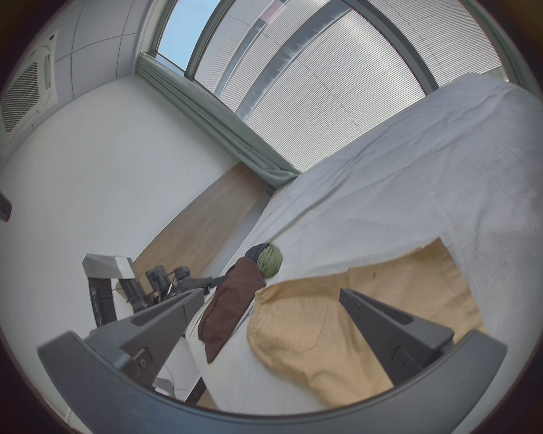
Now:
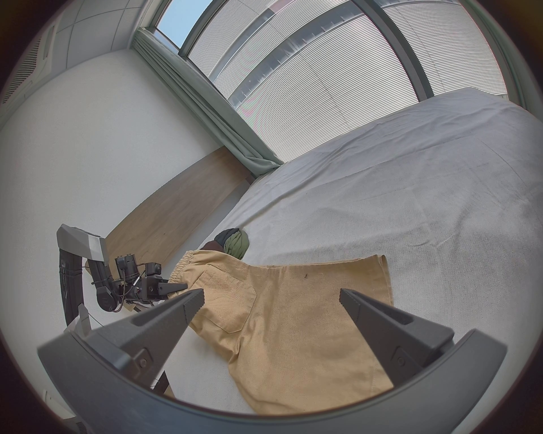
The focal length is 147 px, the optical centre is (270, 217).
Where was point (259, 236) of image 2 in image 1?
[292, 249]
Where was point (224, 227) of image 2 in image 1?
[252, 242]
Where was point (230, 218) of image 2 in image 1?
[256, 233]
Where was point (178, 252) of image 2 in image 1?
[208, 269]
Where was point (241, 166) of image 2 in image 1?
[259, 180]
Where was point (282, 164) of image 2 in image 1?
[299, 173]
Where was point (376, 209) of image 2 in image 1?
[404, 217]
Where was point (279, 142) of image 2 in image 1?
[294, 153]
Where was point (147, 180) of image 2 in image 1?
[171, 202]
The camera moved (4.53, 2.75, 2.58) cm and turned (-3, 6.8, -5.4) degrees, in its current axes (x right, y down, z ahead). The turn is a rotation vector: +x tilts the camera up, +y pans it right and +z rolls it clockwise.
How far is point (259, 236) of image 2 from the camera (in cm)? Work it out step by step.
Same point in image 1: (292, 249)
Lens distortion: small
Corrected for the turn = (292, 249) rotated by (3, -6.8, 5.4) degrees = (272, 242)
Parallax in x = 272 - 259 = 13 px
Pixels from centre = 272 - 270 = 2 px
Depth = (focal length · move right - pixels from centre · move ahead) / parallax = (147 · 4.53 - 2 · 2.58) / 13 = (665.91 - 5.16) / 13 = 660.75 / 13 = 50.8 cm
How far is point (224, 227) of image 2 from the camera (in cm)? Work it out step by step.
Same point in image 1: (252, 242)
Lens distortion: small
Corrected for the turn = (252, 242) rotated by (3, -6.8, 5.4) degrees = (232, 232)
Parallax in x = 232 - 224 = 8 px, too small to triangulate
Estimated depth ≈ 84.5 cm
